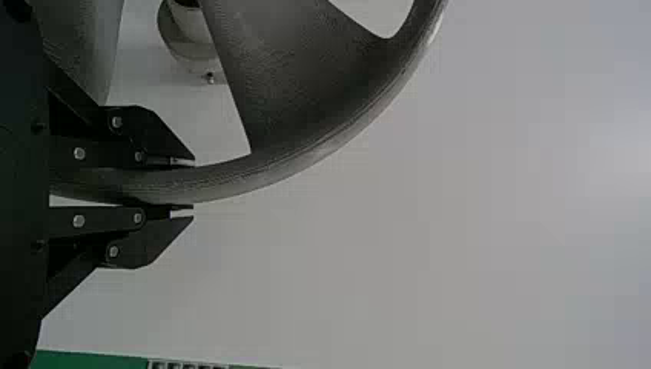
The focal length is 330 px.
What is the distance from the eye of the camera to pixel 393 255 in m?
0.35

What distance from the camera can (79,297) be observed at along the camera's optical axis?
0.29 meters

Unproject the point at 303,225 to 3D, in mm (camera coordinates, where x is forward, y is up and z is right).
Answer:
(339, -38, -24)

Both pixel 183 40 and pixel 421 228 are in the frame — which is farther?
pixel 421 228

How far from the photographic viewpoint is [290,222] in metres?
0.34

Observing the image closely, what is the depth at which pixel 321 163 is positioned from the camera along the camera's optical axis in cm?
35.2

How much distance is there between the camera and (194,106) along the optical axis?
33.5cm

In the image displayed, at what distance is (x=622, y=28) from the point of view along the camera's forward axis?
0.47 meters

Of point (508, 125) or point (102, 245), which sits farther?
point (508, 125)

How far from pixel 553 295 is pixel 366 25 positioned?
15.13 inches

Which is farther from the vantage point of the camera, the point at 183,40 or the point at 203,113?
the point at 203,113

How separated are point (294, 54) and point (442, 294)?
0.995 feet

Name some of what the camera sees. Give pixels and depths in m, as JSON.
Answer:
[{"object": "peg", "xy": [188, 26], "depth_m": 0.250}]

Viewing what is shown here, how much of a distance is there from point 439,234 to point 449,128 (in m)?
0.12

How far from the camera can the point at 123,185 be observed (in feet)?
0.37

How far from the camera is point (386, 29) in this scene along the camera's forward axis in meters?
0.39

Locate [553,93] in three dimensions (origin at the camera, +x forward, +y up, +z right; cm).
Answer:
(42.8, 12.3, 29.5)

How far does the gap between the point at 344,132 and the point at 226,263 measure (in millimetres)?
233
